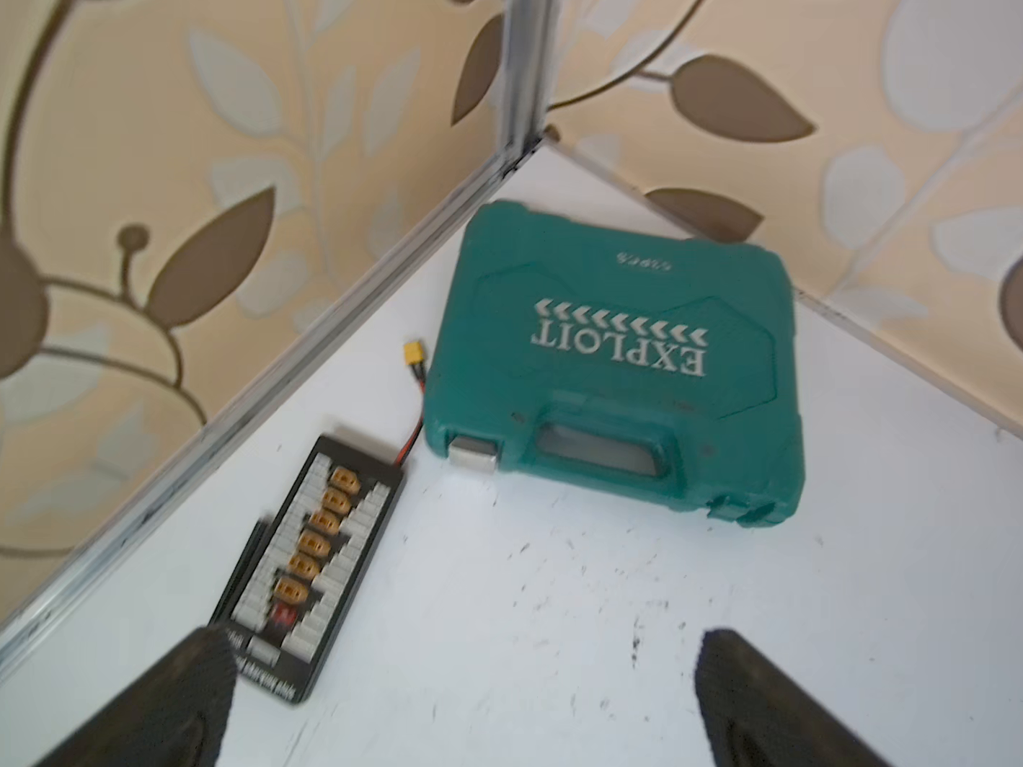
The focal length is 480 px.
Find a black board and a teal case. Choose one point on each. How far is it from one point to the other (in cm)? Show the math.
Black board: pixel (313, 548), depth ≈ 30.9 cm
Teal case: pixel (614, 353), depth ≈ 32.3 cm
Gap in the image plane ≈ 22.9 cm
Depth gap = 32.3 − 30.9 = 1.4 cm
Straight-line distance = √(gap in the image plane² + depth gap²) = √(22.9² + 1.4²) = 22.9 cm
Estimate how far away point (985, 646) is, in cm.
29.6
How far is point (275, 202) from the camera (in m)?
0.318
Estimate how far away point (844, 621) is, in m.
0.303
